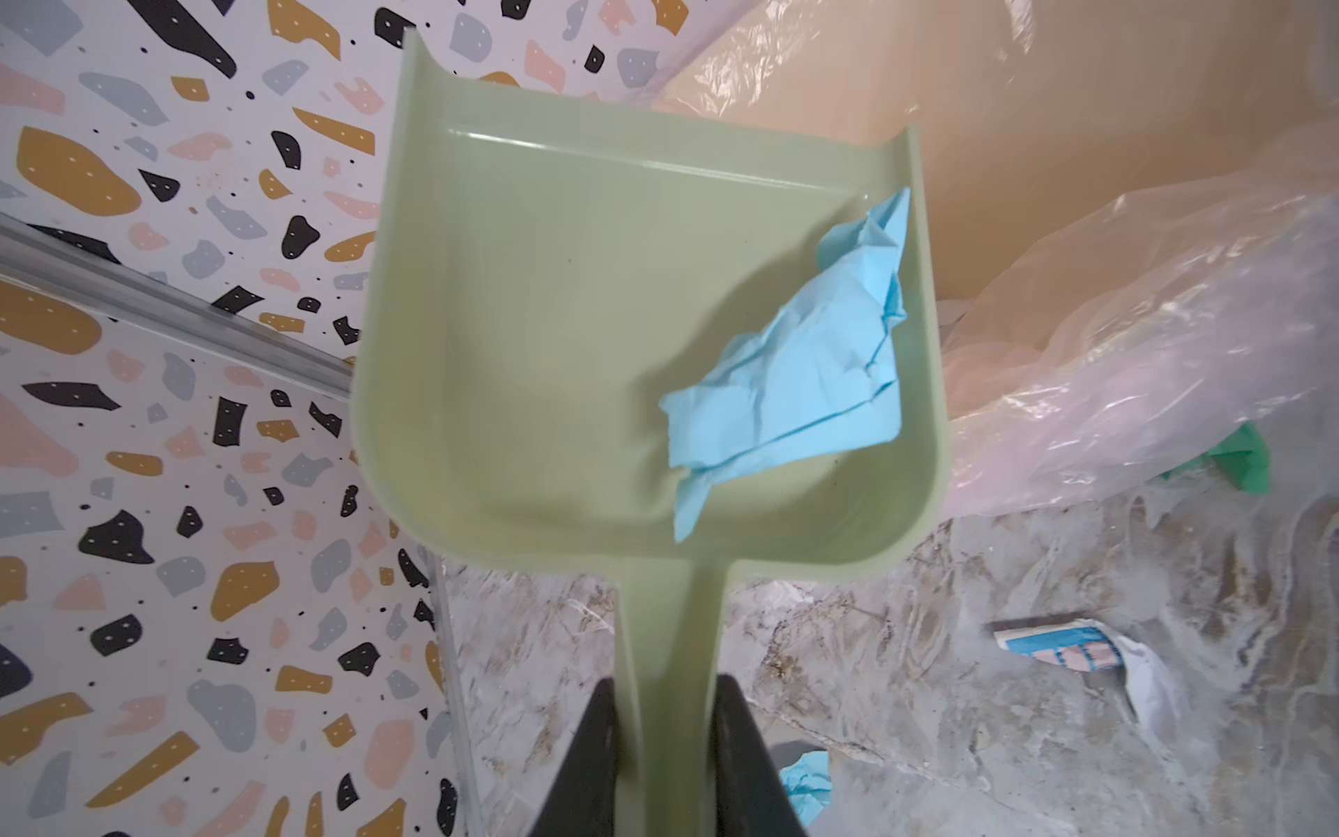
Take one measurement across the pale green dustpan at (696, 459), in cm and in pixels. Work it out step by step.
Real size ≈ 11.4 cm
Endpoints: (353, 409), (941, 496)
Size in the image = √((941 − 353)² + (496 − 409)²) = 594 px
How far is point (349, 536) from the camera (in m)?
0.54
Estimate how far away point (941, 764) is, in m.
0.34
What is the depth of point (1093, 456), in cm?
15.9
